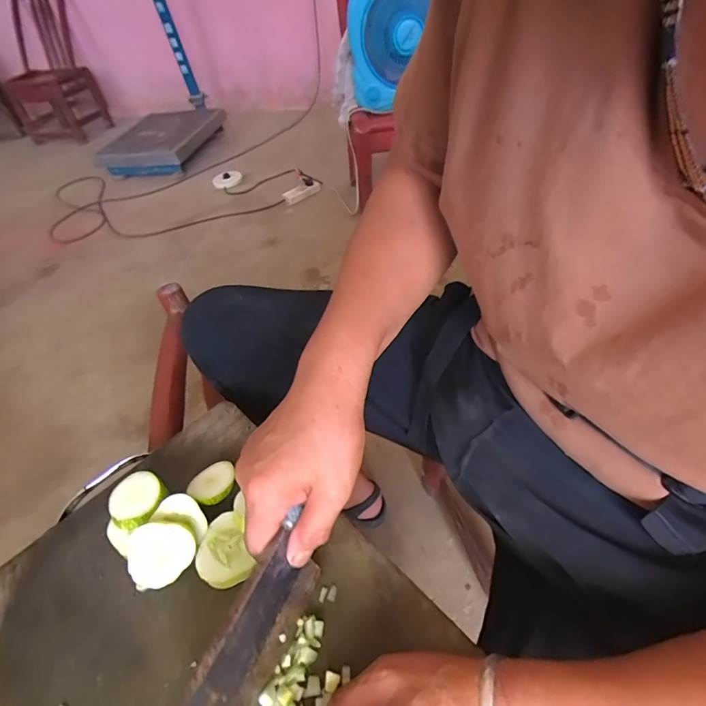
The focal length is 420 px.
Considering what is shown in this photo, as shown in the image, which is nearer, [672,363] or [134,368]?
[672,363]

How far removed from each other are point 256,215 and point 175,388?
1.15 m

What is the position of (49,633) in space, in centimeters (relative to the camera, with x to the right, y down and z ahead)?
(-23.6, 21.8, 32.8)

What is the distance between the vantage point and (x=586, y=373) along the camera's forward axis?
217 mm

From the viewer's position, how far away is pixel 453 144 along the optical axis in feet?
0.83

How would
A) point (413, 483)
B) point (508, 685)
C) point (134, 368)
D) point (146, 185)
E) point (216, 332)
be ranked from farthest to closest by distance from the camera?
point (146, 185), point (134, 368), point (413, 483), point (216, 332), point (508, 685)

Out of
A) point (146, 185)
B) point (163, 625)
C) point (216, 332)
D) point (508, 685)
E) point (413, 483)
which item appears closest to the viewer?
point (508, 685)

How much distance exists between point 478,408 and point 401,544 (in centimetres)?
48.7

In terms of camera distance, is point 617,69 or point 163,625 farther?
point 163,625

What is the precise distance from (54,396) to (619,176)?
122.8cm

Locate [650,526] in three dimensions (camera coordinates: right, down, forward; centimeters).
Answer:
(17.6, 10.3, 25.0)

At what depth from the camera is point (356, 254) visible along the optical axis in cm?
33.6

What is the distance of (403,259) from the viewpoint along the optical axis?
0.33 metres

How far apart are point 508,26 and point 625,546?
0.991ft

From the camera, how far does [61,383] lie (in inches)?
41.78

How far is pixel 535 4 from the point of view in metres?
0.18

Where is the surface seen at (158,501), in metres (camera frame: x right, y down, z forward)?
(-0.166, 0.126, 0.360)

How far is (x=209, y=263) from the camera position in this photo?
1444 millimetres

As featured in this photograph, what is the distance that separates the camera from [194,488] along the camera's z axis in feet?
1.24

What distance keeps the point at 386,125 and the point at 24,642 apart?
1.38 metres

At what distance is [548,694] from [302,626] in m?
0.16

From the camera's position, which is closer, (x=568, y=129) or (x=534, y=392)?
(x=568, y=129)

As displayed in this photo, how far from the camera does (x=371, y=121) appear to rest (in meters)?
1.27
